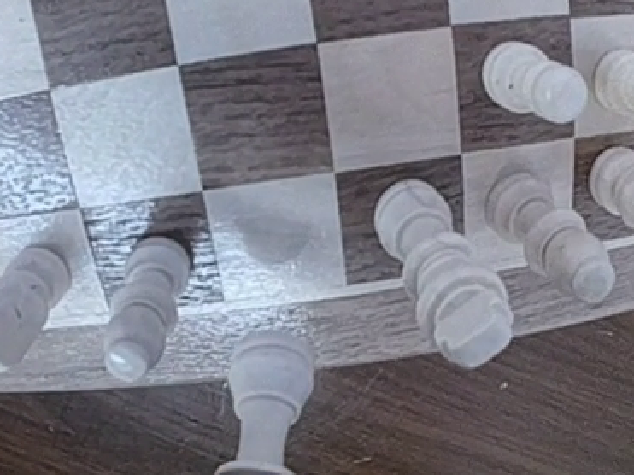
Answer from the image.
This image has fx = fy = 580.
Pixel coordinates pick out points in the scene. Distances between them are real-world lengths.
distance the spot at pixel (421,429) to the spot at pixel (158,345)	4.9 in
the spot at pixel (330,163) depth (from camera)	5.2 in
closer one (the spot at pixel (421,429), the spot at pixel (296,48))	the spot at pixel (296,48)
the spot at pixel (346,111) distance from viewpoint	5.0 in
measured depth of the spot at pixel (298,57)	4.8 in
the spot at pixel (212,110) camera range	4.9 in
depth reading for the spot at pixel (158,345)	4.2 in
